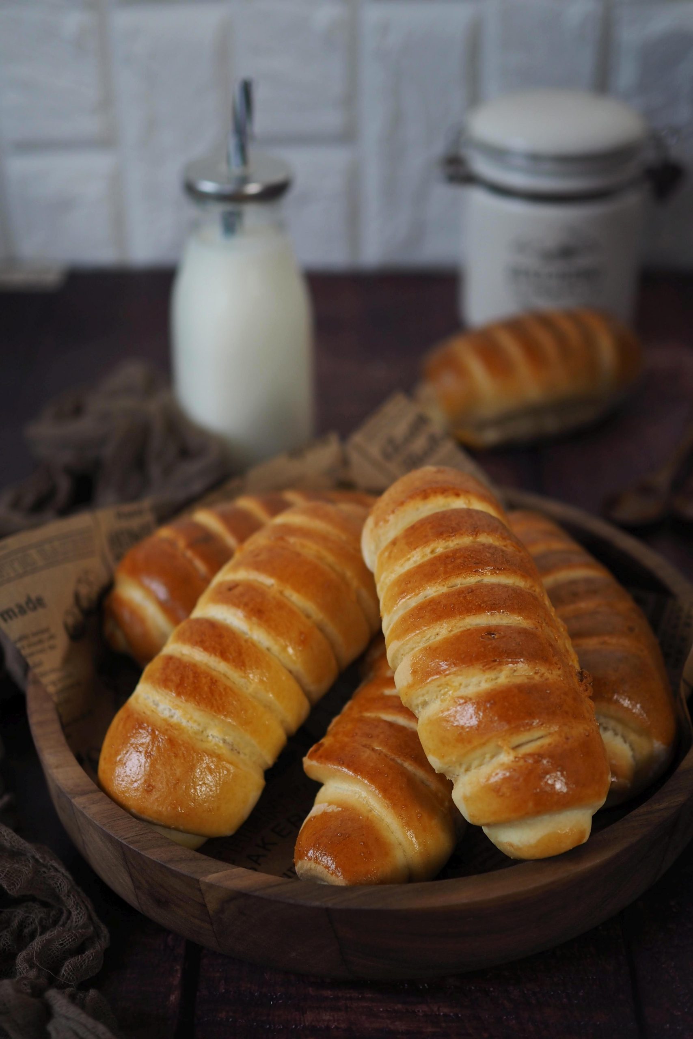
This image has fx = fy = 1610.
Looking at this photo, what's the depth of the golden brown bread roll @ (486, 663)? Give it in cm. Depth: 53.2 cm.
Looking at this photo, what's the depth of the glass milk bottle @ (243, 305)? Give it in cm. Depth: 74.2 cm.
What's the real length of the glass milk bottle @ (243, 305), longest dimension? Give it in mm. around 175 mm
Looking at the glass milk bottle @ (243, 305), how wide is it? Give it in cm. Best guess: 6.4 cm.
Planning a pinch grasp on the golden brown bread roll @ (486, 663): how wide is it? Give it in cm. Maybe 5.8 cm.
